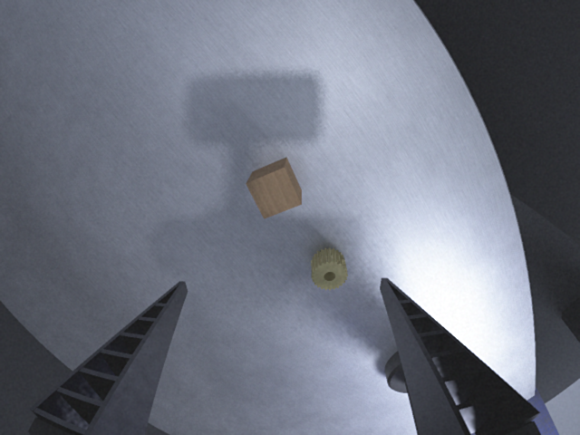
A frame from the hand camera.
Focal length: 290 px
<question>How far left/right, up/down and in/out from the fingertips is the block?</question>
<answer>Left by 1 centimetre / up by 2 centimetres / forward by 7 centimetres</answer>
<question>Does the ray from the fingers go within 2 centimetres of the gear?</question>
<answer>No</answer>
<question>How much should the hand move up or down, in its own frame, to line up with the point at [32, 33]?</question>
<answer>Up by 16 centimetres</answer>
<question>Does the hand have to go higher or lower in its camera image to point at the point at [219, 89]?</question>
<answer>Up</answer>
<question>how much further does the gripper need to advance to be level with the point at [219, 89]</question>
<answer>Approx. 10 centimetres</answer>
<question>Is the point at [348, 200] left or right of the robot hand?</question>
<answer>Right</answer>
